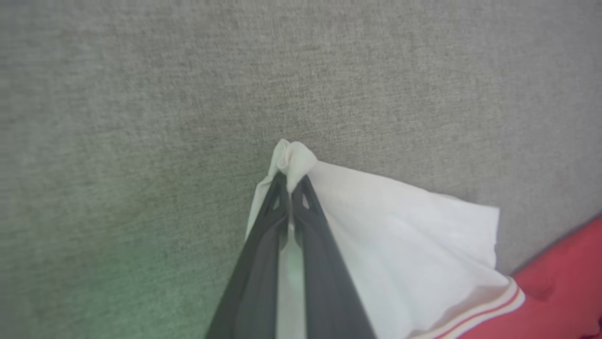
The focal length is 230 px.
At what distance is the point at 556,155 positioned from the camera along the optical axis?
138 millimetres

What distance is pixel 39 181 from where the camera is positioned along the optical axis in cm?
7.6
